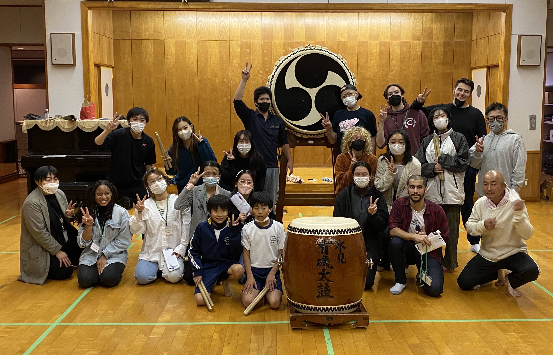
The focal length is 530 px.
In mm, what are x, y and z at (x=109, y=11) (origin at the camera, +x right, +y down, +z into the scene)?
(-2724, -2697, 8547)

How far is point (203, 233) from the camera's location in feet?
12.7

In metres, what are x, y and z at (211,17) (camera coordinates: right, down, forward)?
(-1.09, -2.69, 8.84)

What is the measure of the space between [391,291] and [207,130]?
5.81 metres

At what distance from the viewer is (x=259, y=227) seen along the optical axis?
374 cm

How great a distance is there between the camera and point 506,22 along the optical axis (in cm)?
728

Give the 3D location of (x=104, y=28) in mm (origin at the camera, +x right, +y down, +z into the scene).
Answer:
(-2746, -2380, 8391)

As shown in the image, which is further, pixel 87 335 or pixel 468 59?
pixel 468 59

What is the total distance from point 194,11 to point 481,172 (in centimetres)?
458

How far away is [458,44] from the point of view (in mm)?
8969

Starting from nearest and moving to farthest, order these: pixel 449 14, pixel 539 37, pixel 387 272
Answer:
pixel 387 272
pixel 539 37
pixel 449 14

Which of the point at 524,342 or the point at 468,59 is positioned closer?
the point at 524,342

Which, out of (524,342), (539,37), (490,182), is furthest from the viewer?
(539,37)

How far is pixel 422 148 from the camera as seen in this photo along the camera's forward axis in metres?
4.46

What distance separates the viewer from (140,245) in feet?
18.2

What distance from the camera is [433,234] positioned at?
3865mm

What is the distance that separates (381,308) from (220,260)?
3.95 feet

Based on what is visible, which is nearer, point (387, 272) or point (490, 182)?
point (490, 182)

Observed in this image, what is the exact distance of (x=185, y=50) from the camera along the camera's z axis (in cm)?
891

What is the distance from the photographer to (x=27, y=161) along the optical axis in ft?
19.8

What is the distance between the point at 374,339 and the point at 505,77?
219 inches

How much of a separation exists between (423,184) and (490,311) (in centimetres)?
99

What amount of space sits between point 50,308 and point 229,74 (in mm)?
5978
